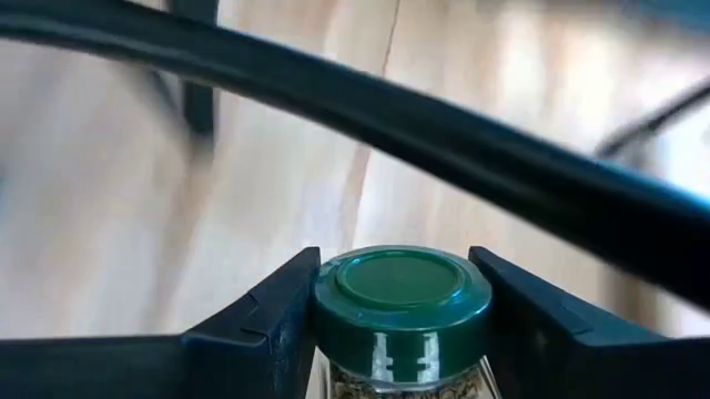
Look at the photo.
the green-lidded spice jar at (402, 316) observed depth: 7.4 cm
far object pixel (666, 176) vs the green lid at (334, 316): pixel (666, 176)
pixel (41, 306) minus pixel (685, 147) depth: -3.5 cm
